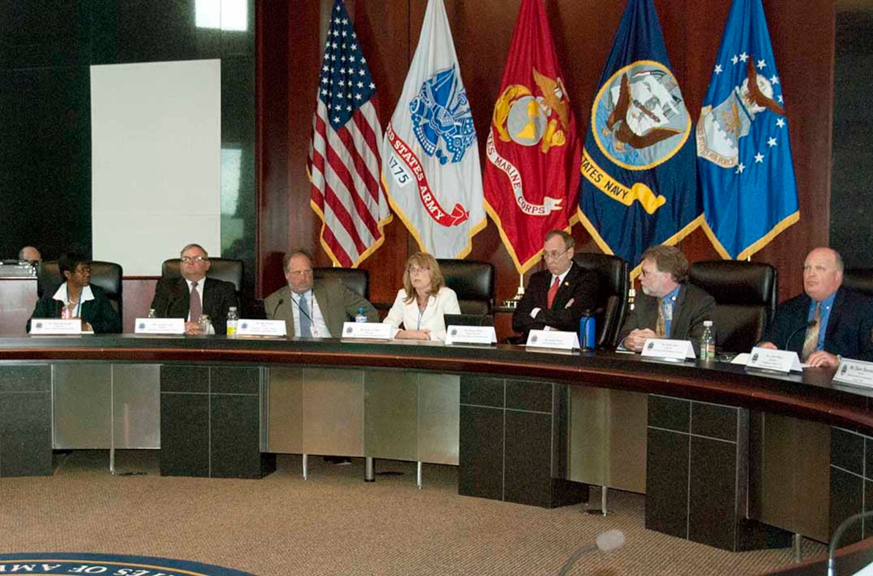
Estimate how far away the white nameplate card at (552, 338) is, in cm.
452.0
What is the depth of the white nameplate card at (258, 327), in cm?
504.7
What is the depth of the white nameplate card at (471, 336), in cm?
475.4
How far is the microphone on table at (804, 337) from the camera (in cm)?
409.4
